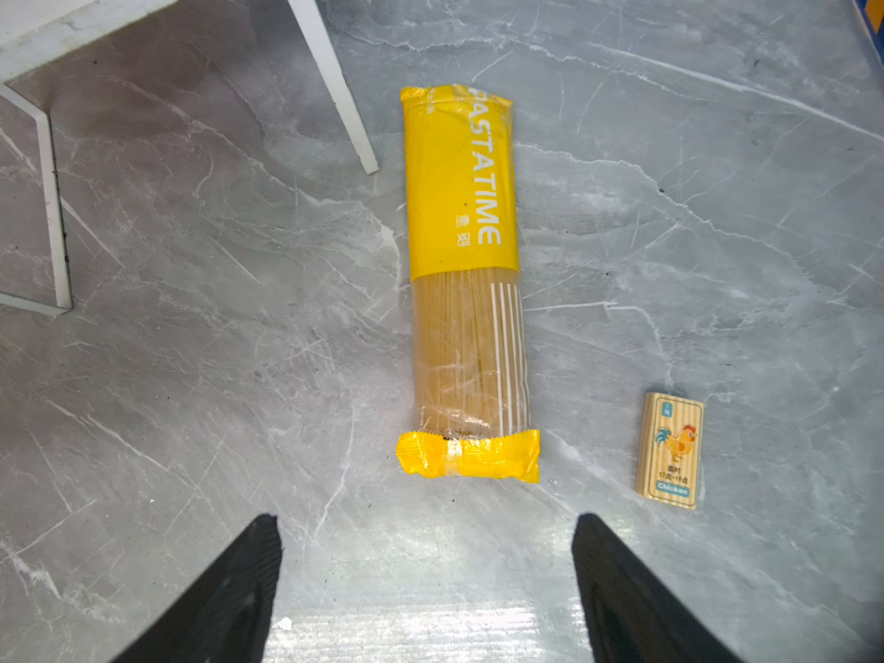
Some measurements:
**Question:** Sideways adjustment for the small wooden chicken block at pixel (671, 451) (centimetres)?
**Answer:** For the small wooden chicken block at pixel (671, 451): 14.8 cm to the right.

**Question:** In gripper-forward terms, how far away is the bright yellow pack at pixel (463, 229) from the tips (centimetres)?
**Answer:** Estimated 19.1 cm.

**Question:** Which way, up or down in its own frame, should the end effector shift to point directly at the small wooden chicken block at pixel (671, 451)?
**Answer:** In gripper coordinates, the vertical direction toward the small wooden chicken block at pixel (671, 451) is down.

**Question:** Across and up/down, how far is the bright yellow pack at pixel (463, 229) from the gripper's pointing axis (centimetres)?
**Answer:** In the gripper's own frame, pointing the fingers straight at the bright yellow pack at pixel (463, 229) calls for a shift of 2.4 cm to the right and 2.5 cm up.

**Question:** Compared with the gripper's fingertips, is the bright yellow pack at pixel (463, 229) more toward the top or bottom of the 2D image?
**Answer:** The bright yellow pack at pixel (463, 229) is nearer the top of the 2D image than the gripper's fingertips.

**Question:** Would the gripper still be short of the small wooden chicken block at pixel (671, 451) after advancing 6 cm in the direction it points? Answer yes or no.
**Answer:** yes

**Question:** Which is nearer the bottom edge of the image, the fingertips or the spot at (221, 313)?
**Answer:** The fingertips are closer to the bottom edge than the spot at (221, 313).

